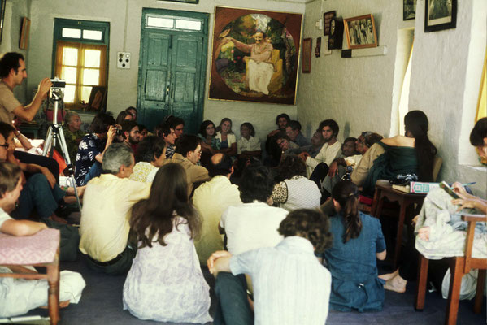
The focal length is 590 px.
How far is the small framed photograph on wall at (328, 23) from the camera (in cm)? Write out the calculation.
Endpoints: (328, 11), (328, 35)
Real size ~ 35.8 cm
Apparent size = 35 - 11 = 24 px
Depth = focal length * real size / apparent size = 590 * 35.8 / 24 = 880.1 cm
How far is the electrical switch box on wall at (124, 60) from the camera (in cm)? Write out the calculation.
Endpoints: (123, 52), (123, 68)
Real size ~ 29.4 cm
Apparent size = 68 - 52 = 16 px
Depth = focal length * real size / apparent size = 590 * 29.4 / 16 = 1084.1 cm
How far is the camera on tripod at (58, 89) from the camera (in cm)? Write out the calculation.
Endpoints: (57, 77), (57, 98)
Real size ~ 20.4 cm
Apparent size = 98 - 77 = 21 px
Depth = focal length * real size / apparent size = 590 * 20.4 / 21 = 573.1 cm
